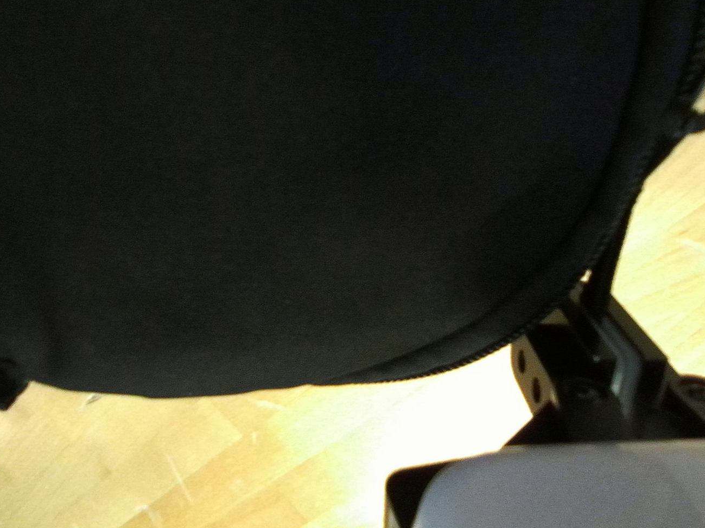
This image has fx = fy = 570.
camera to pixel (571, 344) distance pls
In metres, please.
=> 0.131
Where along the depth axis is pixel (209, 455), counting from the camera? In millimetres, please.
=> 295
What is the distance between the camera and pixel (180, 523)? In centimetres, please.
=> 31.9
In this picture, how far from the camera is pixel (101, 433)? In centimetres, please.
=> 31.5
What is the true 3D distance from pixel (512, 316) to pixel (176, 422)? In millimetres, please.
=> 229
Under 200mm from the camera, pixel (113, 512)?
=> No
